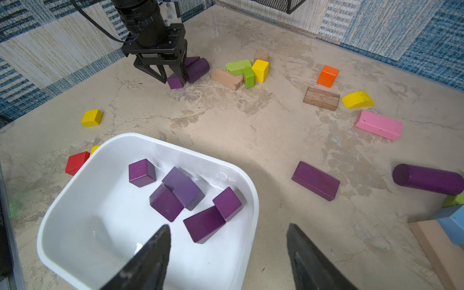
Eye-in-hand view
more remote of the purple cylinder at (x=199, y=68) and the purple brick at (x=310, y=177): the purple cylinder
